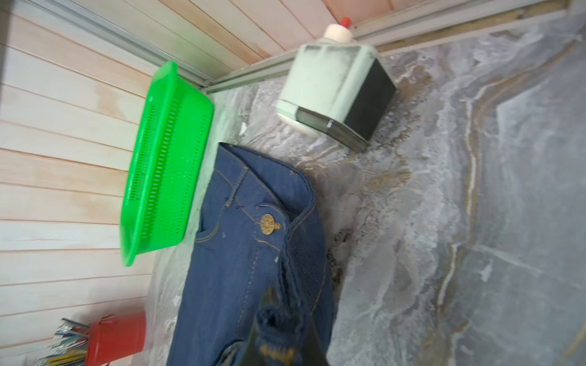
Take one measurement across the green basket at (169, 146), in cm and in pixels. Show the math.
Real span ≈ 30.8 cm
Opposite edges: (144, 252), (185, 81)
Span in the image = √((185 − 144)² + (252 − 81)²) = 176 px
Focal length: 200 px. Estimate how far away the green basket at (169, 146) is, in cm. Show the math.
Depth = focal length × real span / span in the image = 200 × 30.8 / 176 = 35.0 cm
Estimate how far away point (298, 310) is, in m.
0.076
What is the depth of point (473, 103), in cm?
12.8
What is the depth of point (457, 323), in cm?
11.8
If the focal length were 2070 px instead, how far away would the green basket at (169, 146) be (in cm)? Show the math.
Depth = focal length × real span / span in the image = 2070 × 30.8 / 176 = 362.2 cm
